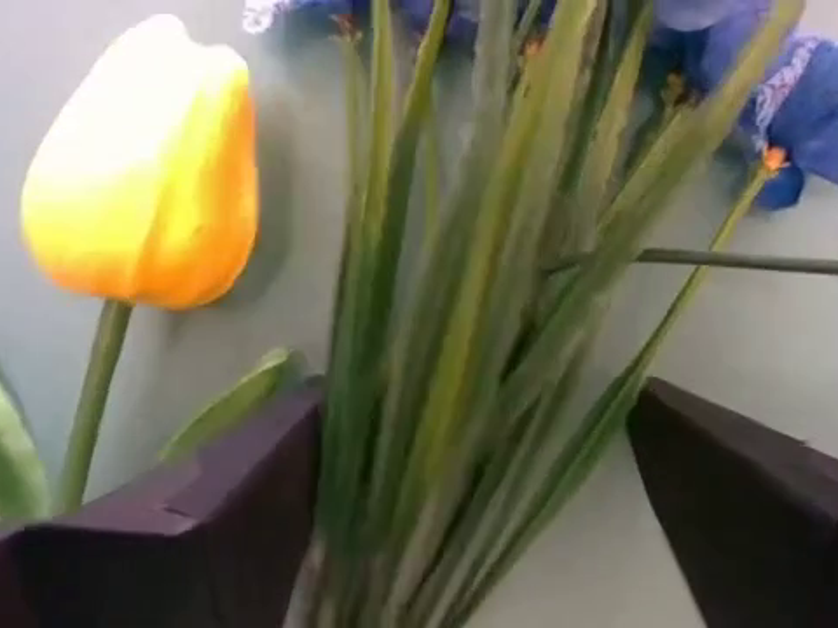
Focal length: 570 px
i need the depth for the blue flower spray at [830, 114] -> about 9.0 centimeters
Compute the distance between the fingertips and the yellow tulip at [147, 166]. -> about 7.1 centimeters
